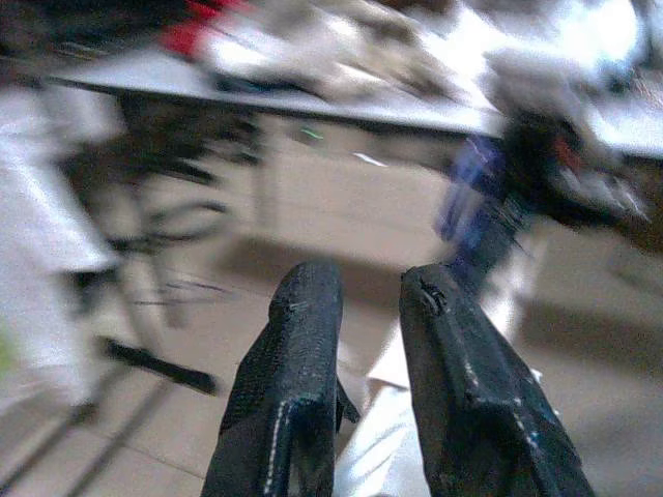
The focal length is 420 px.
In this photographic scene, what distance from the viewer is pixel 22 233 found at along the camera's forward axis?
56.6 centimetres

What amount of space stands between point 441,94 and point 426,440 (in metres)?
0.680

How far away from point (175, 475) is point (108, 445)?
170 mm

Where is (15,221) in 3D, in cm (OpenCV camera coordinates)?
(-42.6, -3.9, 55.6)

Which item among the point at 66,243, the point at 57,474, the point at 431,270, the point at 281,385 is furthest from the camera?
the point at 57,474

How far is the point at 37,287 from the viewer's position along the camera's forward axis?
624 mm

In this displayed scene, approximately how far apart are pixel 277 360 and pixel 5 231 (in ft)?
2.169

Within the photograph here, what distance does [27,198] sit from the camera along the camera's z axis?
1.798 ft

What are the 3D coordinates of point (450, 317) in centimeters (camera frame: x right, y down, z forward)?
(1.9, 1.1, 7.1)

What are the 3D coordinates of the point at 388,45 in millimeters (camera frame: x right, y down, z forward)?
(87, -334, 683)

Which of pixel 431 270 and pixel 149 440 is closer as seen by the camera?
pixel 431 270

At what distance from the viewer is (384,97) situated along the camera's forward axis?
2.217ft

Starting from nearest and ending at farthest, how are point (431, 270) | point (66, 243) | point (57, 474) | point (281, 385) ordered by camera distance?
point (281, 385) → point (431, 270) → point (66, 243) → point (57, 474)

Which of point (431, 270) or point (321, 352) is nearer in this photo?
point (321, 352)

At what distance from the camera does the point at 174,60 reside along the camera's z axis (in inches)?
34.74

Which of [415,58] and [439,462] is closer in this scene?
[439,462]

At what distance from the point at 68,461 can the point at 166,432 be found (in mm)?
194

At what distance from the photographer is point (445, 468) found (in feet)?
0.216

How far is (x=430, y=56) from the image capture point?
665 mm

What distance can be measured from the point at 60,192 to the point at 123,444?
586mm

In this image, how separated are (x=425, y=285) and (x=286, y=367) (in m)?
0.032

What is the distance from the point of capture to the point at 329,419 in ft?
0.209

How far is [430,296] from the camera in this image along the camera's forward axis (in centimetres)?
7.8
